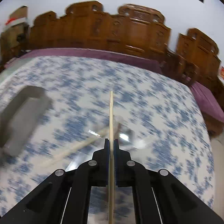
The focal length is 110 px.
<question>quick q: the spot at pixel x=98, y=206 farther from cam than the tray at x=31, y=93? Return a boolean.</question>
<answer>false</answer>
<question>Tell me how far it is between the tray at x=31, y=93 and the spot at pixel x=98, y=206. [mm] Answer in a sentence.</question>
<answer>The real-world distance between the tray at x=31, y=93 and the spot at pixel x=98, y=206 is approximately 376 mm.</answer>
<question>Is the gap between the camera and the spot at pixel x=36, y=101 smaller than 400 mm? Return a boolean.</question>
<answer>true</answer>
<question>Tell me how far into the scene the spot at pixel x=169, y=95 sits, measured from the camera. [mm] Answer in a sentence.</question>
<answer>From the lens, the spot at pixel x=169, y=95 is about 399 mm away.</answer>
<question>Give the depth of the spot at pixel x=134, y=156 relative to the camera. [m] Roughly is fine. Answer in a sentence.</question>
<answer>The camera sees the spot at pixel x=134, y=156 at a depth of 0.22 m.</answer>
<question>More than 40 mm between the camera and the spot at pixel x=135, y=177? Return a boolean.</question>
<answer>true</answer>
